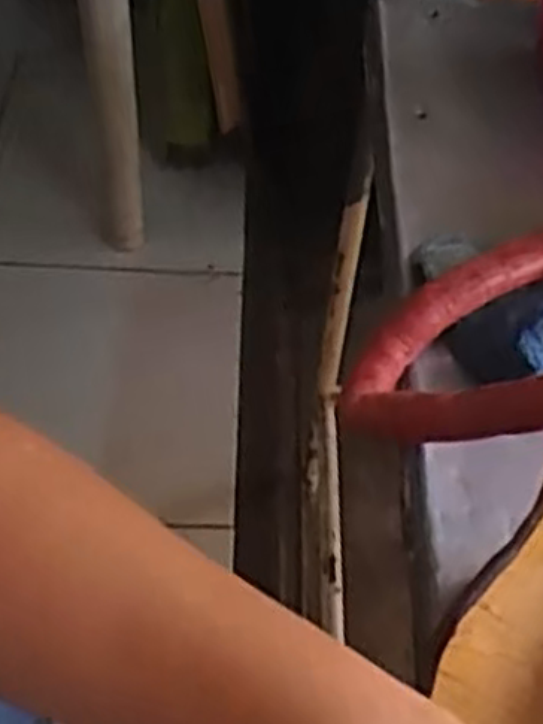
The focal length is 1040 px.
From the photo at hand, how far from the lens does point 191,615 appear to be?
33.3 cm

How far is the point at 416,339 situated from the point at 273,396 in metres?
0.889

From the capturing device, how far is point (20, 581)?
1.144ft

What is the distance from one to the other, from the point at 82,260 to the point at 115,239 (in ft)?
0.179

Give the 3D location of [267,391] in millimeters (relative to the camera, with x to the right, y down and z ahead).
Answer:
(-5, 41, 1474)

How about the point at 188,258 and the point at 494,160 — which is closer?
the point at 494,160

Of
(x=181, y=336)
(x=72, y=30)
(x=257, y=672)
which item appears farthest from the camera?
(x=72, y=30)

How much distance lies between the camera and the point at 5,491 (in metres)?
0.354

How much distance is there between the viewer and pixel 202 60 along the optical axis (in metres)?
1.441

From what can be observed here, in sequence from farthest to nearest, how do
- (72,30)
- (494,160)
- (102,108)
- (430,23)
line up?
(72,30), (102,108), (430,23), (494,160)

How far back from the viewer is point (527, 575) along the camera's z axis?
1.349 feet

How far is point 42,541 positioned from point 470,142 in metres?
0.455

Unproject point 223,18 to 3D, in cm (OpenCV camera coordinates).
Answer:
(-6.7, -47.0, 138.7)

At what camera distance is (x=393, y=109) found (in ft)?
2.312

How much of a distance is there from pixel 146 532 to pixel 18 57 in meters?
1.462

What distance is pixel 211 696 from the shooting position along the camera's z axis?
0.324 meters

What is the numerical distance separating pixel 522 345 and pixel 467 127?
20.3 centimetres

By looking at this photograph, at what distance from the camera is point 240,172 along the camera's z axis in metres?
1.565

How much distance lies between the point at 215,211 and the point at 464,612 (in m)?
1.194

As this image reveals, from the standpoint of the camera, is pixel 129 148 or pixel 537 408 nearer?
pixel 537 408

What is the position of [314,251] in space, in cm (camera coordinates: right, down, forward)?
(6.1, -15.9, 148.6)

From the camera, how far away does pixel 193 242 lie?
58.44 inches

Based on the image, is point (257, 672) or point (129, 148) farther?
point (129, 148)
